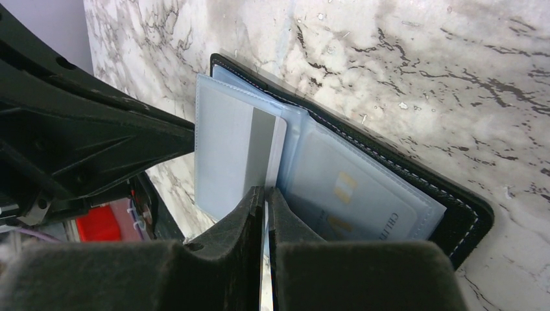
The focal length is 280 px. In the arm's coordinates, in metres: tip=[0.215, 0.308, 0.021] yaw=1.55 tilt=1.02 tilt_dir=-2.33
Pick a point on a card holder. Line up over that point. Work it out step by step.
Card holder: at (363, 194)
Going straight down, the gripper lands at: (280, 188)
Gap right in the image ≈ 0.057 m
Gap up in the image ≈ 0.016 m (measured in the arm's xy plane; from this camera angle, the point appears below the landing spot)
Image right, in the arm's axes = (cos(yaw), sin(yaw)) = (cos(1.55), sin(1.55)) = (0.021, 1.000)
Image up, in the arm's axes = (-sin(yaw), cos(yaw)) = (-1.000, 0.021)
Move = gap right · image right + gap up · image up = 0.057 · (0.021, 1.000) + 0.016 · (-1.000, 0.021) = (-0.015, 0.057) m
Target = tip + move = (0.215, 0.308) + (-0.015, 0.057) = (0.200, 0.365) m
Distance to move = √((-0.015)² + 0.057²) = 0.059 m
Lined up before moving (within 0.02 m)? 0.059 ≥ 0.02, so no
